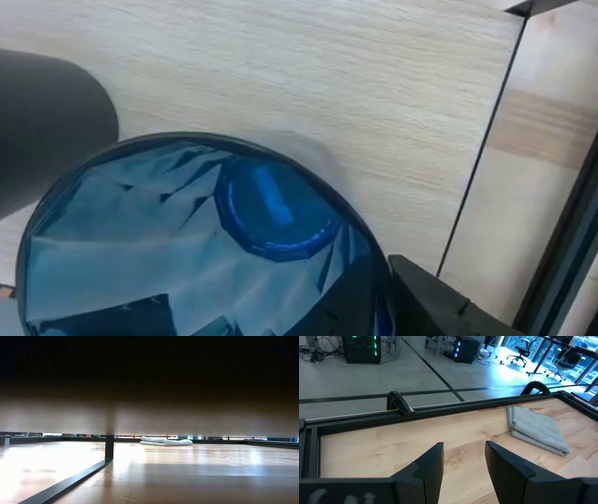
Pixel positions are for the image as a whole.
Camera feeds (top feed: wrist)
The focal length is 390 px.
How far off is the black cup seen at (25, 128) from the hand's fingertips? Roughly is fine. 13 centimetres.
